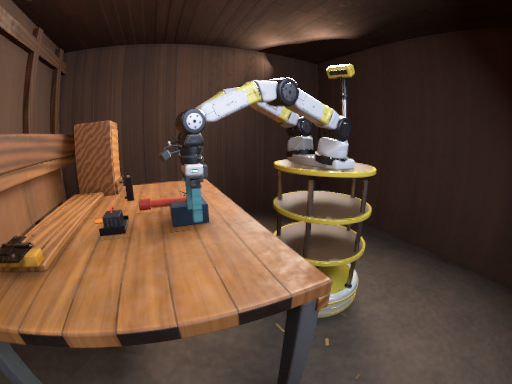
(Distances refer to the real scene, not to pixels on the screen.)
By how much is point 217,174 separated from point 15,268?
100.78 inches

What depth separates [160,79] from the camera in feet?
7.529

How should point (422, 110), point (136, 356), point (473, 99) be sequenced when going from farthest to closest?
1. point (422, 110)
2. point (473, 99)
3. point (136, 356)

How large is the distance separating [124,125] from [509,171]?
3871 mm

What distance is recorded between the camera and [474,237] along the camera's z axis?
1.357m

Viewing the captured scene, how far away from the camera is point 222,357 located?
92.8 centimetres

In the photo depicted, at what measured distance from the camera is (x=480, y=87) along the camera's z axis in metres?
1.124

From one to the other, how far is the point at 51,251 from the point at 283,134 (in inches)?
118.71

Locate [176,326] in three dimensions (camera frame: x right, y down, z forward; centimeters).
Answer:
(-14.5, 24.5, 34.6)

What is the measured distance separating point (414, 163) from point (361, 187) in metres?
0.837

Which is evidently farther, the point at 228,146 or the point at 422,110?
the point at 228,146

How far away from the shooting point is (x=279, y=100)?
28.01 inches

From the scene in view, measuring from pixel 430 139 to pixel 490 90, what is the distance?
0.831 m

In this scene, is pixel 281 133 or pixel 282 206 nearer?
pixel 282 206

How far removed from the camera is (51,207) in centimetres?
89.5

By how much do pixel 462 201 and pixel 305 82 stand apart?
2.637 metres

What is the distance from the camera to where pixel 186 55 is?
2.340 m

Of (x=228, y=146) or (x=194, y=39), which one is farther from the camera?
(x=228, y=146)

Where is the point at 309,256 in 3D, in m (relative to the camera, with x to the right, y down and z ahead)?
(0.279, 0.336, 1.127)

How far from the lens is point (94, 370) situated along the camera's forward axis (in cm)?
67.6

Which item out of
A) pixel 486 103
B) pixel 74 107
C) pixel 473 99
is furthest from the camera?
pixel 74 107

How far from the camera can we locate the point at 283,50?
2.619m

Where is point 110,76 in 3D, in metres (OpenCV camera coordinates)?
(-1.698, -1.348, 2.026)
